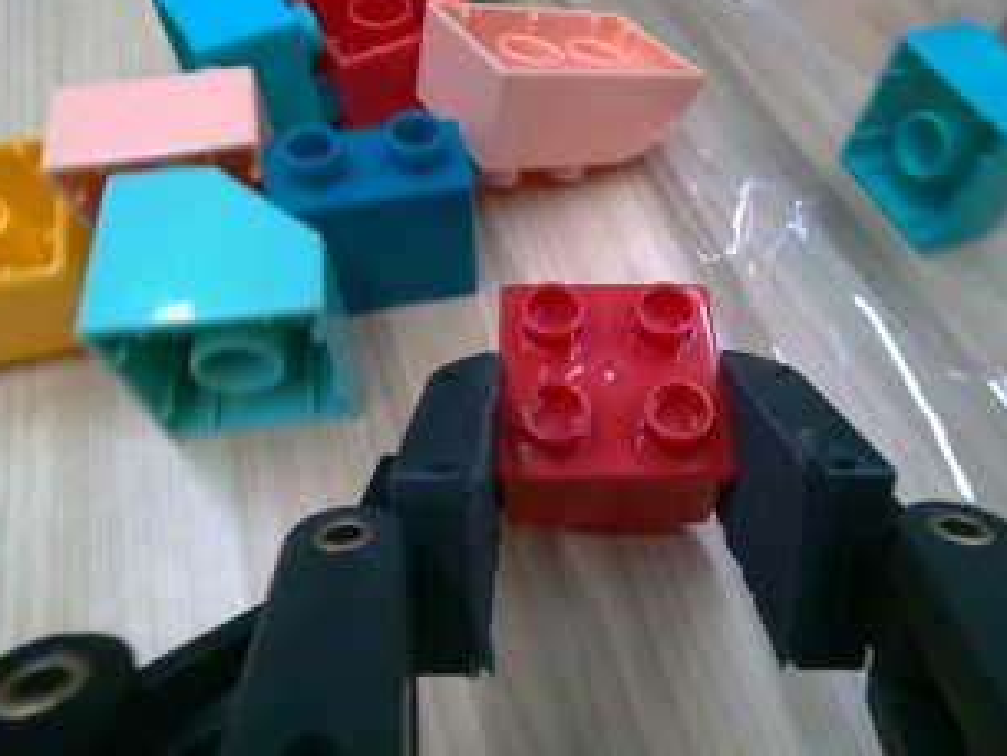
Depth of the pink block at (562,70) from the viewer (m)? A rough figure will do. Around 0.12 m.
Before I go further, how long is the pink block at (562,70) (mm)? I make the pink block at (562,70) about 54 mm.
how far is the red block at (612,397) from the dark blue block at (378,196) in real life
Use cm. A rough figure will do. Estimated: 5 cm.
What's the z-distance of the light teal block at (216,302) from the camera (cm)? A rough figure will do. Around 10 cm.
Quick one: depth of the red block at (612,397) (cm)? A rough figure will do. 9 cm from the camera.
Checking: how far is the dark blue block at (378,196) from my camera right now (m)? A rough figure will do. Around 0.11 m.
